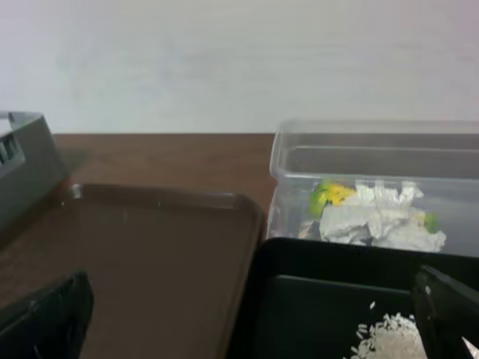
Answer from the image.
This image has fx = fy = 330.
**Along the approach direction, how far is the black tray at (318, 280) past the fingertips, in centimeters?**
16.9 centimeters

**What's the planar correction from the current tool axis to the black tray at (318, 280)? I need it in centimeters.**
right: 6.9 centimeters; down: 14.5 centimeters

